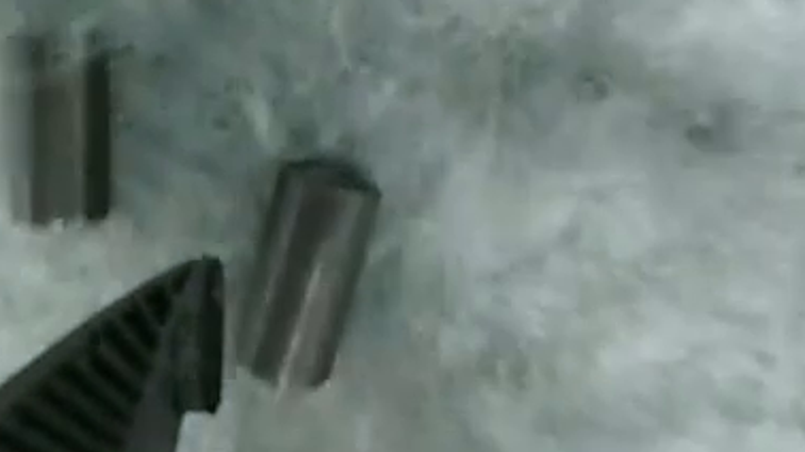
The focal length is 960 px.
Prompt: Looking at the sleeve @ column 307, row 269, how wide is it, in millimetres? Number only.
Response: 18

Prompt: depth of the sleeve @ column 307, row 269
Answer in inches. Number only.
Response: 6.4

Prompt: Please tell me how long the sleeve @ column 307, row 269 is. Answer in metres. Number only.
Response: 0.040

